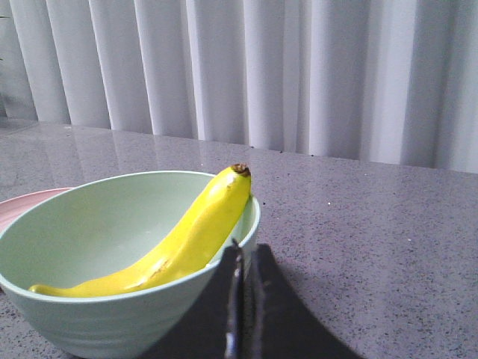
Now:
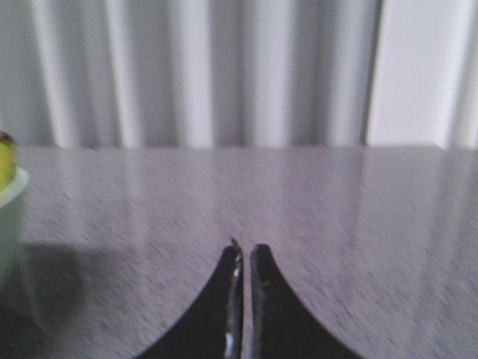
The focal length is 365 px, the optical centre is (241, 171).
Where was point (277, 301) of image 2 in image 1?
on the gripper
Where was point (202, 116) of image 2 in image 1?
[391, 133]
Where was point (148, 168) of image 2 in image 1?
[331, 184]
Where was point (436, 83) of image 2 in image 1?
out of view
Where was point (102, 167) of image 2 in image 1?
[289, 176]
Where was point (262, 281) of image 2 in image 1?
on the gripper
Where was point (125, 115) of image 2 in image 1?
[312, 125]
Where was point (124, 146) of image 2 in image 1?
[306, 153]
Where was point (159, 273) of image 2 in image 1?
[352, 310]
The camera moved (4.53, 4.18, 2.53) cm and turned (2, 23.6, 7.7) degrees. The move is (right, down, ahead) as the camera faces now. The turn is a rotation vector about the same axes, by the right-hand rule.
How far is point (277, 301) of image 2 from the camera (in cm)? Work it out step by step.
In image 1: it moves with the camera, so can't triangulate
Depth ≈ 8.0 cm
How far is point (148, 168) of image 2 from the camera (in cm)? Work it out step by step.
In image 1: (331, 184)
Lens distortion: small
With the camera's turn undone = (331, 184) rotated by (-2, -23.6, -7.7) degrees = (181, 195)
Disparity in x = 181 - 148 = 33 px
Pixels from centre = 181 - 241 = -60 px
Depth = (focal length · move right - pixels from centre · move ahead) / disparity = (365 · 4.53 - (-60) · 2.53) / 33 = (1653.45 - (-151.8)) / 33 = 1805.25 / 33 = 54.7 cm
